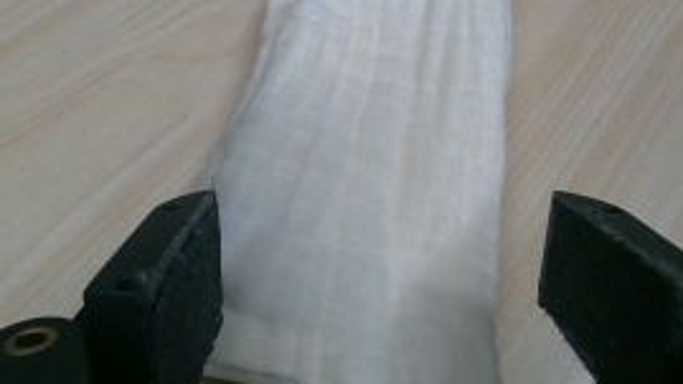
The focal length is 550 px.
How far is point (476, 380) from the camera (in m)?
0.101
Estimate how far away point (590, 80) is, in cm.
17.0
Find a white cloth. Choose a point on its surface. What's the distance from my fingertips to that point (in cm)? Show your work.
Where the fingertips would meet: pixel (385, 227), depth ≈ 11.2 cm
White cloth: pixel (359, 166), depth ≈ 13.3 cm
Ahead = object depth − fingertip depth = 13.3 − 11.2 = 2.1 cm
Right of the fingertips ≈ -0.4 cm
Down from the fingertips ≈ -1.3 cm
Distance = √(ahead² + right² + down²) = √(2.1² + (-0.4)² + (-1.3)²) = 2.5 cm
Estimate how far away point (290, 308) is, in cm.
10.6
